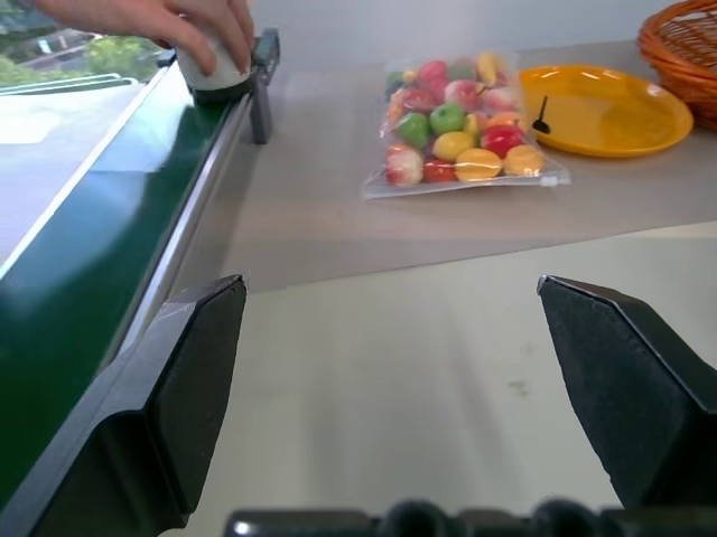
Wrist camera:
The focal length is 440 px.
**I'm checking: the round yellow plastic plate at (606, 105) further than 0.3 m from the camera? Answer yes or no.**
yes

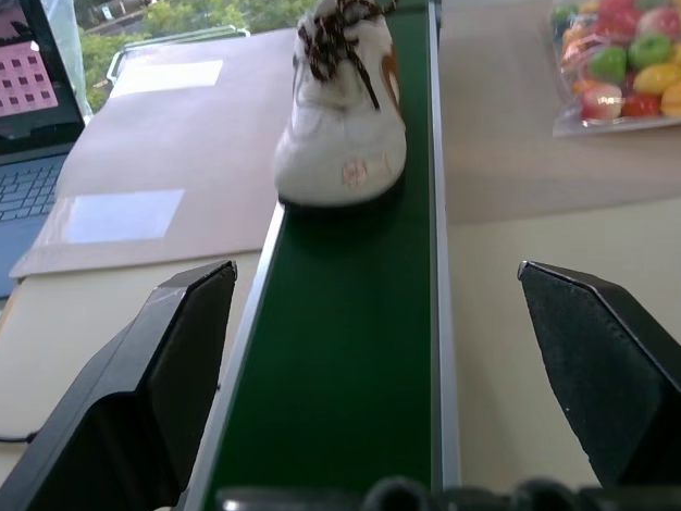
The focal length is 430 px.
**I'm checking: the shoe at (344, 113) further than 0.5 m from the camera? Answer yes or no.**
no

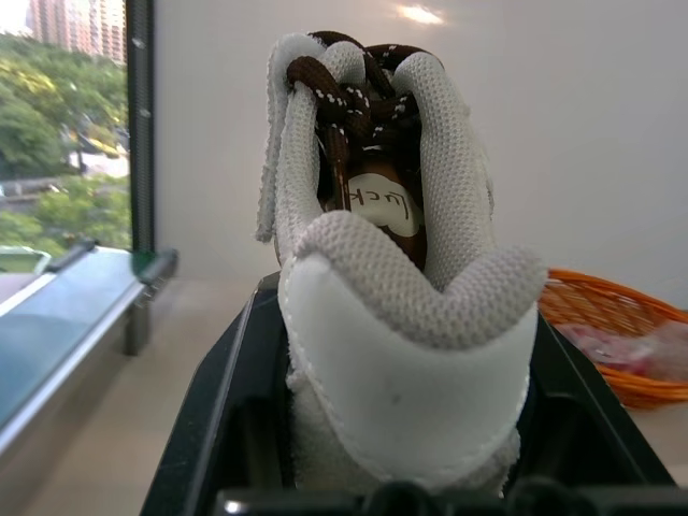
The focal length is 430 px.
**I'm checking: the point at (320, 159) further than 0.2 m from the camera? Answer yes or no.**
no

